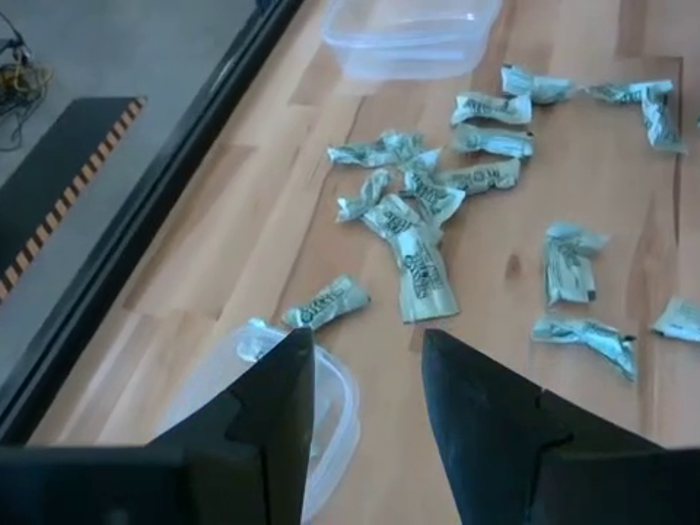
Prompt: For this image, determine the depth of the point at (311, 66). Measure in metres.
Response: Roughly 0.456 m.

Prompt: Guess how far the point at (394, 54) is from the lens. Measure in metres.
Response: Roughly 0.395 m.

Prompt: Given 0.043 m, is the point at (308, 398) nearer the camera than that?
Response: No.

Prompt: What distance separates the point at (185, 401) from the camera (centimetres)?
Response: Roughly 29.3 cm.

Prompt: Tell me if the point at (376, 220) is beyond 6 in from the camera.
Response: Yes.

